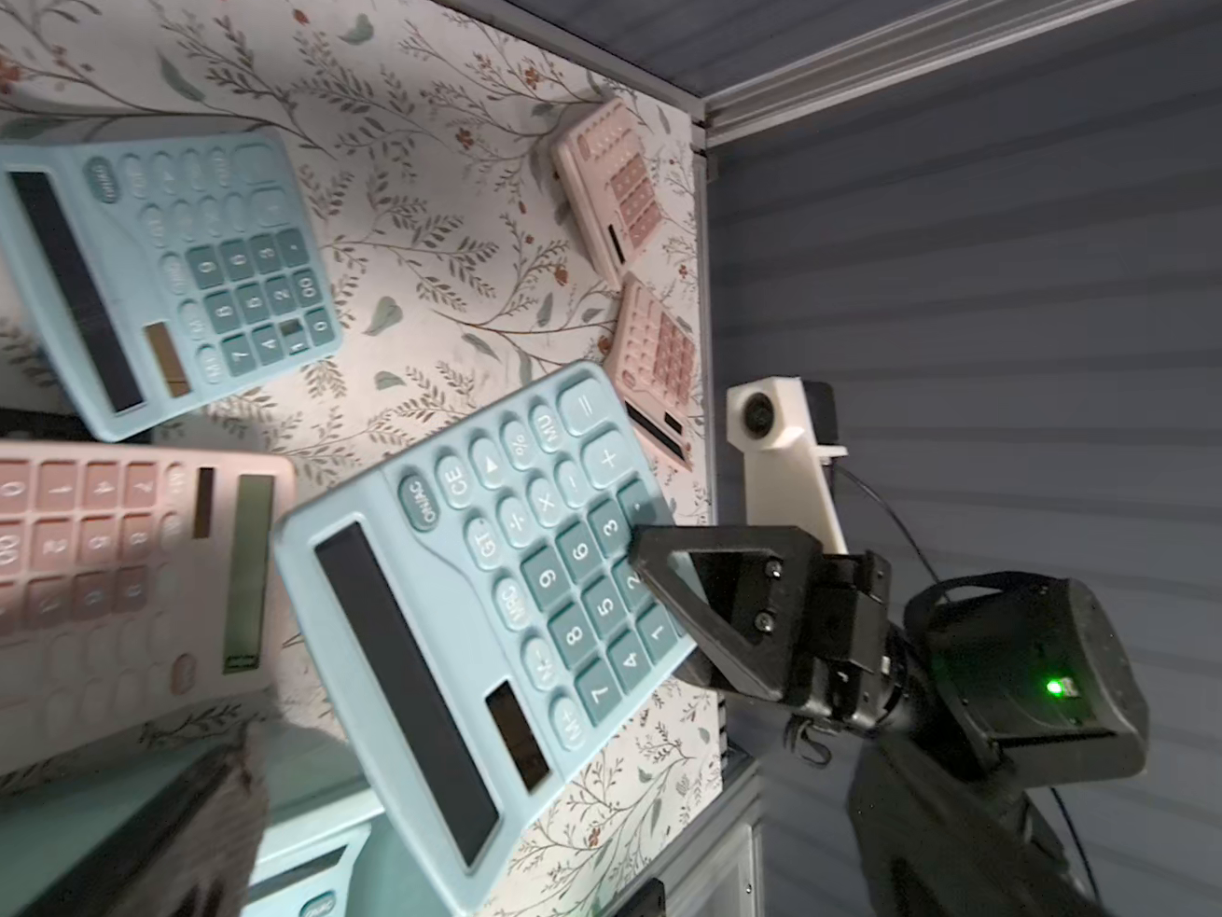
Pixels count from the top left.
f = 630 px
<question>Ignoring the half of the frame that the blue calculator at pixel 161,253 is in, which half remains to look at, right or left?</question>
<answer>Right</answer>
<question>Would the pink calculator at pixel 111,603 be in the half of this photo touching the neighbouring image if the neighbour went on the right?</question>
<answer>No</answer>
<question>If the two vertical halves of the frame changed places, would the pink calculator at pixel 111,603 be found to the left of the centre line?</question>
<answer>No</answer>
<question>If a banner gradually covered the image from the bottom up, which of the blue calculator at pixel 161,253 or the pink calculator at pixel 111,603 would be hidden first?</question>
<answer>The pink calculator</answer>
